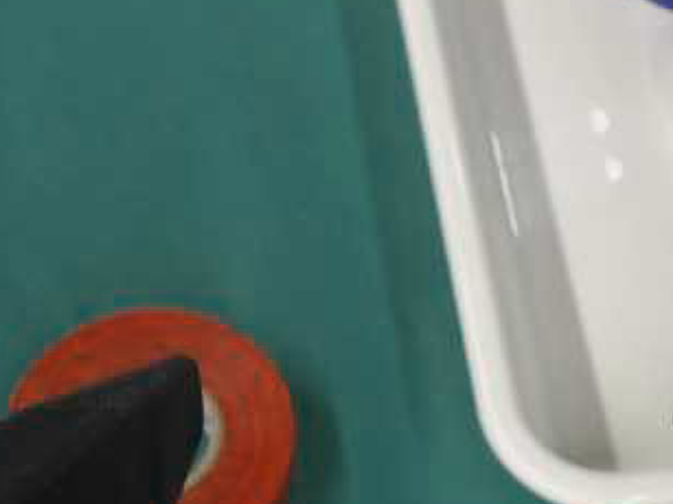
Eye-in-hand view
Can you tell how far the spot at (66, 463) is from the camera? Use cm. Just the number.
11.6
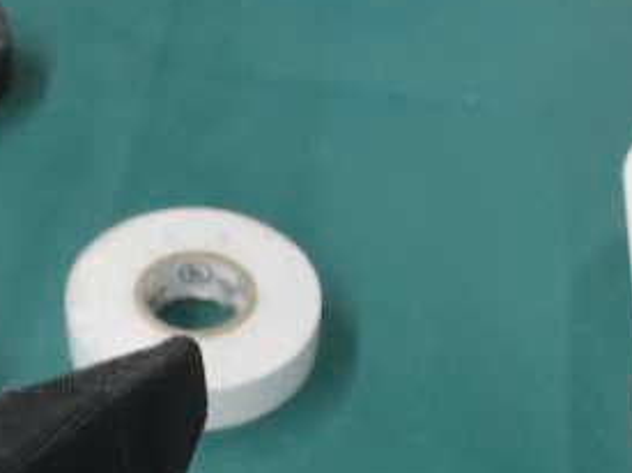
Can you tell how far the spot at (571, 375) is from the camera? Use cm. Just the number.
45.9
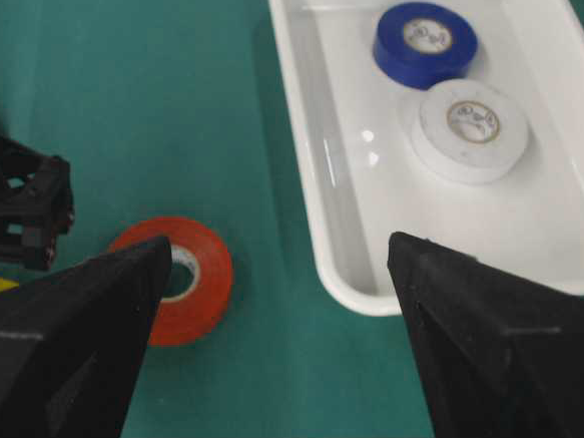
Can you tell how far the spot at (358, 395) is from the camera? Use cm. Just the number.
36.1
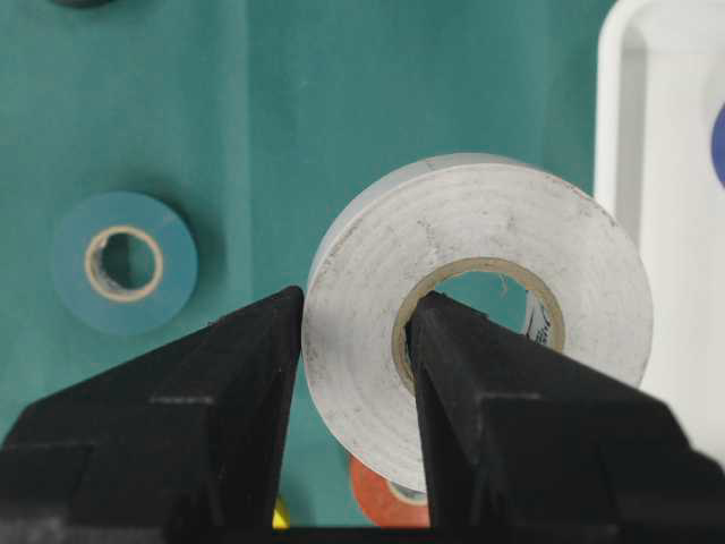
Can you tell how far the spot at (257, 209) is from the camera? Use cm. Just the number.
37.7
